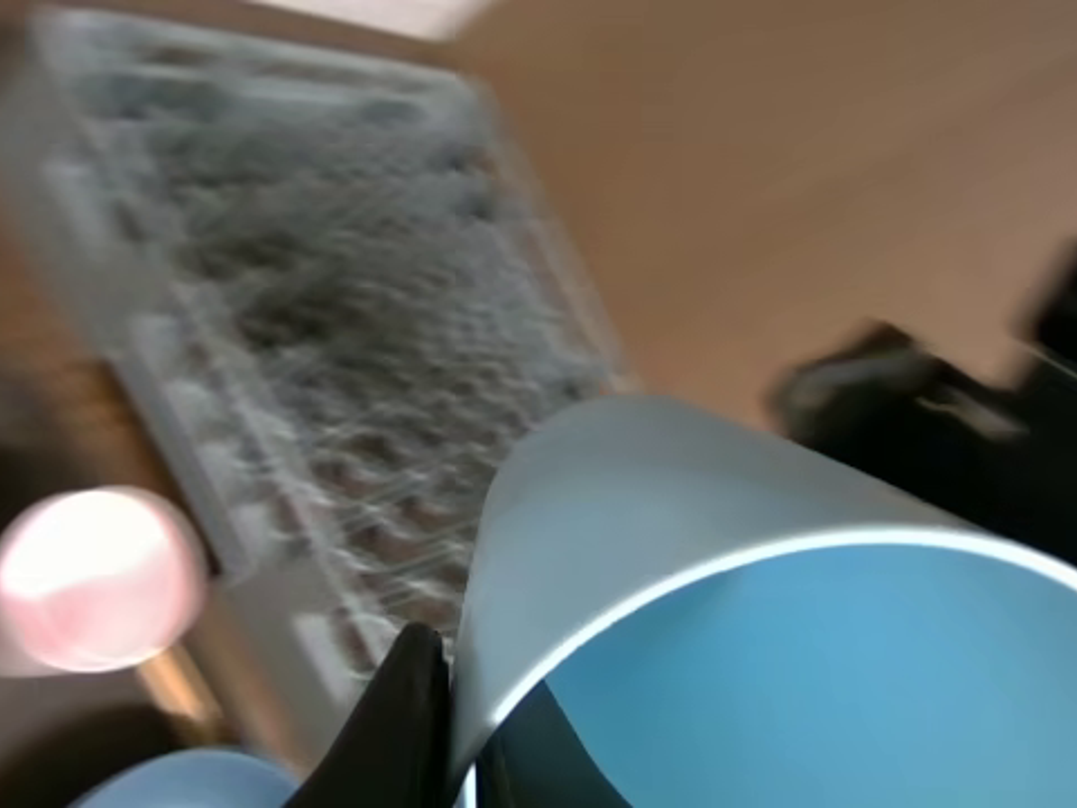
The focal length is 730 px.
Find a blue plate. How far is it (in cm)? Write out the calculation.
Pixel: (198, 777)
Edges: (115, 778), (292, 778)
Apparent size = 292 - 115 = 177 px
True size: about 9.0 cm
Depth = focal length * true size / apparent size = 730 * 9.0 / 177 = 37.1 cm
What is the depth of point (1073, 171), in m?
0.705
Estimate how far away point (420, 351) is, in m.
0.669
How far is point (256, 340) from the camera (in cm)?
52.1
